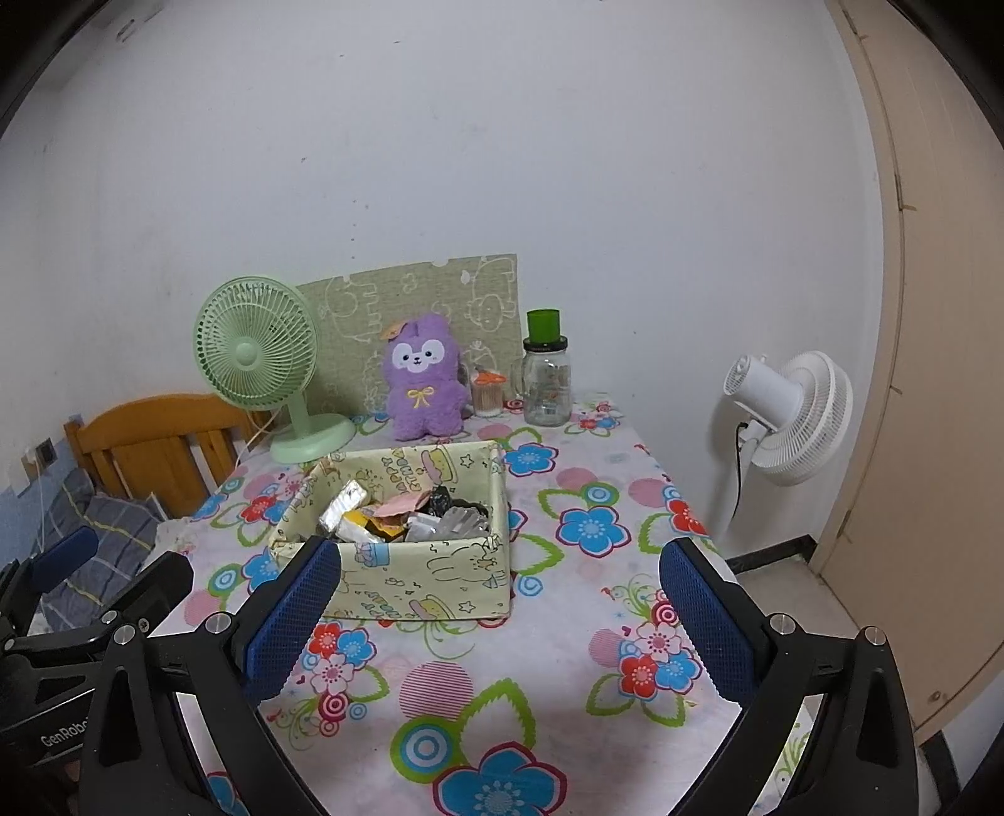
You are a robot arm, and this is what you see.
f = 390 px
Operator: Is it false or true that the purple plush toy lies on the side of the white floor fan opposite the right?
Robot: true
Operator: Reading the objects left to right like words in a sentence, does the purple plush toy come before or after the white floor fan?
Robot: before
